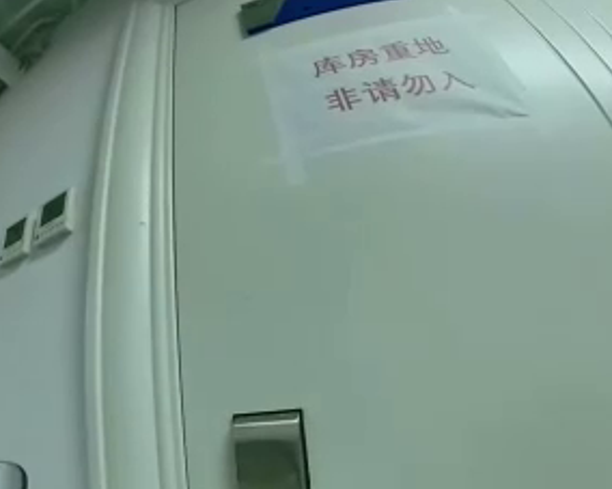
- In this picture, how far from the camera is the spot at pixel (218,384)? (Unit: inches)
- That's 11.4 in.
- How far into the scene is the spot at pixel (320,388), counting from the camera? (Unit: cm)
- The spot at pixel (320,388) sits about 27.4 cm away.
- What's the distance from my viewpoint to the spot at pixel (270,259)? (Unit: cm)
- Around 34.1 cm.
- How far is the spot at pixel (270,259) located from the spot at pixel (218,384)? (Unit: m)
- Just about 0.139 m.
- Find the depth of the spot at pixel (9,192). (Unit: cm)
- About 52.7 cm.
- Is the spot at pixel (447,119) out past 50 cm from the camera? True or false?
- false
